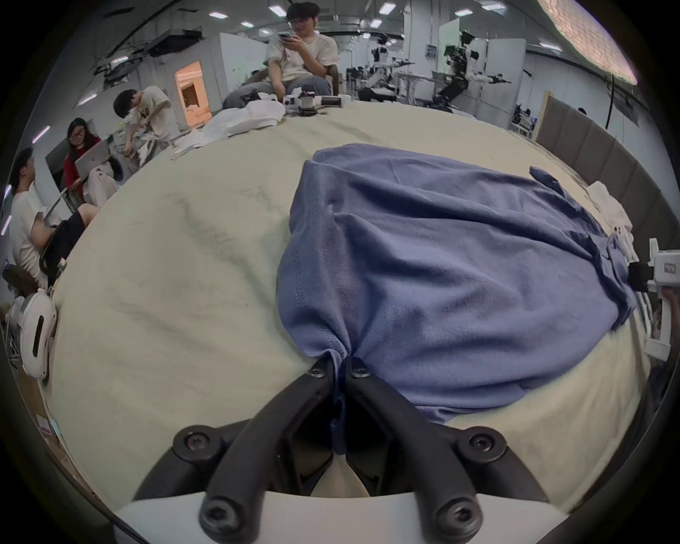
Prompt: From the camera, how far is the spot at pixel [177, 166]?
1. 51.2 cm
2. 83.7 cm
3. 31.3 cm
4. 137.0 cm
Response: 3

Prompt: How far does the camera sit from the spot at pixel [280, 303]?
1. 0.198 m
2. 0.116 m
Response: 2

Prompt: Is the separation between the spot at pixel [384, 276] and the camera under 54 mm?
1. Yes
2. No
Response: 2

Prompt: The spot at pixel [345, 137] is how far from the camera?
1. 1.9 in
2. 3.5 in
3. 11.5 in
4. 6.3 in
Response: 3

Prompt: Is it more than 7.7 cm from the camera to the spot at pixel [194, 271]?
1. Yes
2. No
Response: 1

